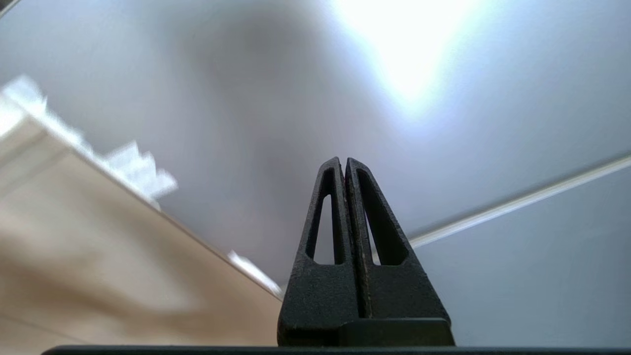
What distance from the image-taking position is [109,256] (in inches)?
19.81

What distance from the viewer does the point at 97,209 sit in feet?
1.426

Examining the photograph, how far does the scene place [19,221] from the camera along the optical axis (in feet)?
1.441

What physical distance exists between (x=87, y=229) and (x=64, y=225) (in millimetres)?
28

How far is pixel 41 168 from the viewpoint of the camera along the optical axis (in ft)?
1.261

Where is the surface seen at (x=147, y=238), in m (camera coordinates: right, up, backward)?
(-0.256, -0.092, -0.483)

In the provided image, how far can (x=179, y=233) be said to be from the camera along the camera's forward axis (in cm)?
48.2

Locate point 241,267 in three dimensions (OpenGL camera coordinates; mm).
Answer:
(-129, -154, -548)

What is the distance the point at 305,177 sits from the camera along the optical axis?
0.445 metres

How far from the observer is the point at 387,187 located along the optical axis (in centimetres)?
44.6

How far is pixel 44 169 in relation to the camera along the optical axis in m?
0.386

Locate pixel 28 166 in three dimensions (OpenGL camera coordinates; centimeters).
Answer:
(-34.5, 1.4, -38.1)

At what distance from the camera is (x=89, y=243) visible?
480mm
